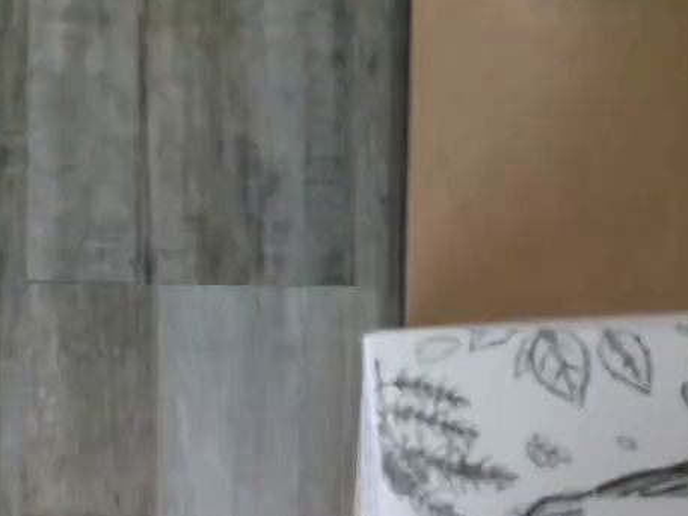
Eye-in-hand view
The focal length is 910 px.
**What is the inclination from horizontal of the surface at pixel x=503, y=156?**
2°

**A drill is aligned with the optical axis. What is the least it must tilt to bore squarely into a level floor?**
6°

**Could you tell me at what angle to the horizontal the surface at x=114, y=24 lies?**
0°

